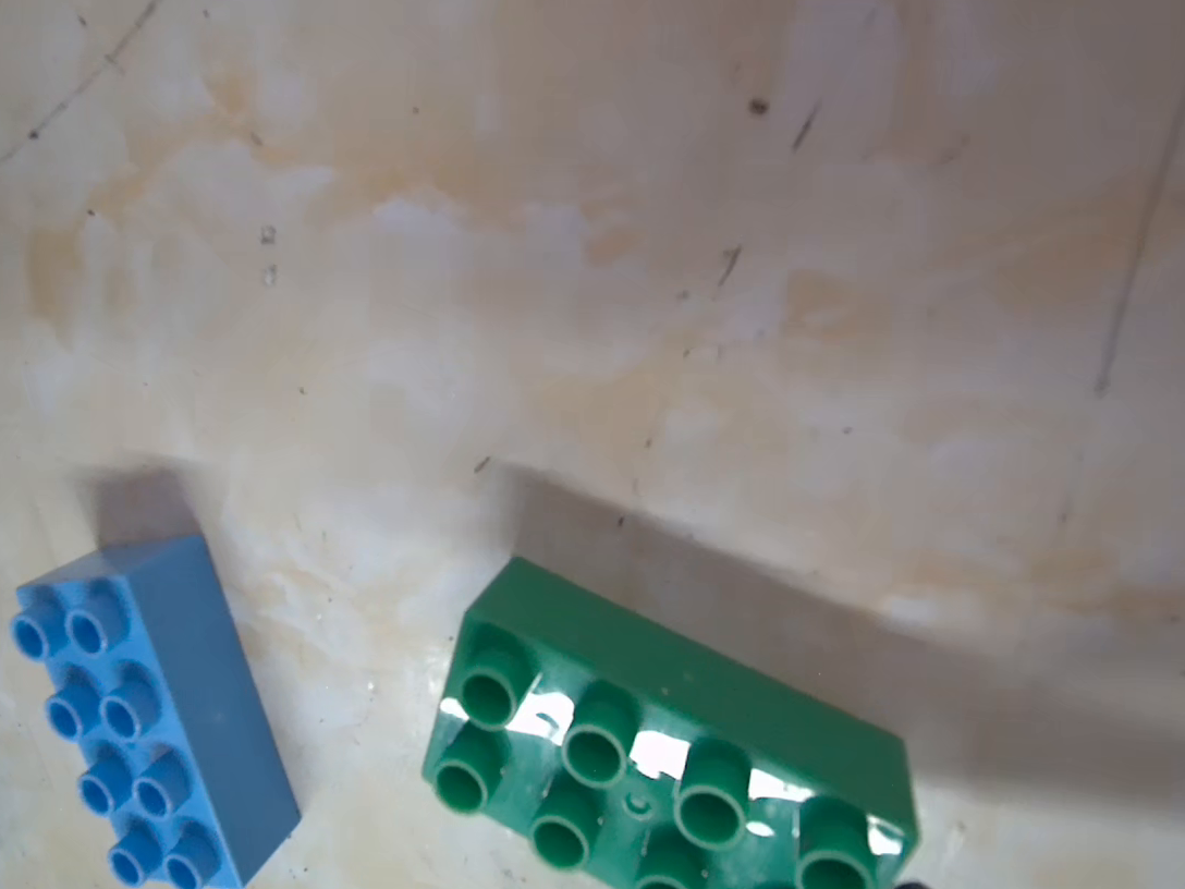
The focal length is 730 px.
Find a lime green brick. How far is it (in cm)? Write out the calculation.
Pixel: (685, 781)
Edges: (605, 883), (730, 659)
Span in pixels = √((730 − 605)² + (883 − 659)²) = 257 px
Real span ≈ 3.6 cm
Depth = focal length × real span ÷ span in pixels = 730 × 3.6 ÷ 257 = 10.2 cm
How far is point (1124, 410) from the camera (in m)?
0.086
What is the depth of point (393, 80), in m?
0.104
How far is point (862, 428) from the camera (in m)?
0.096
